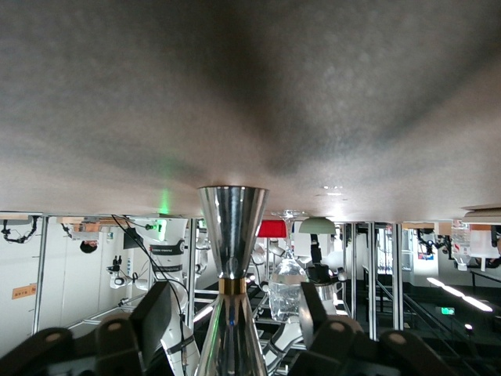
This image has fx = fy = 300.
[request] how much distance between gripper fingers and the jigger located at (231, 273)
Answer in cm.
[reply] The gap is 1.9 centimeters.
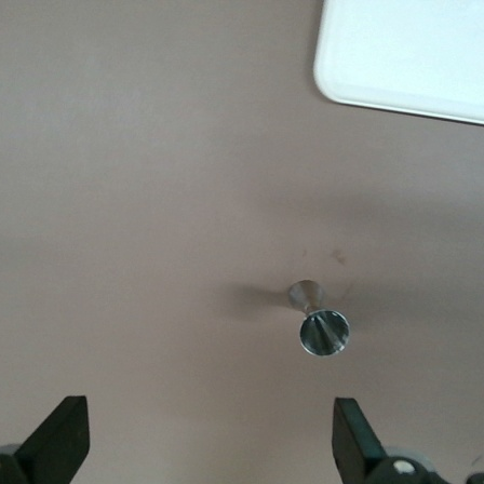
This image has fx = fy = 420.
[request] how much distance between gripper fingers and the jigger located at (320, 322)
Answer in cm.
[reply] The gap is 24.7 centimeters.
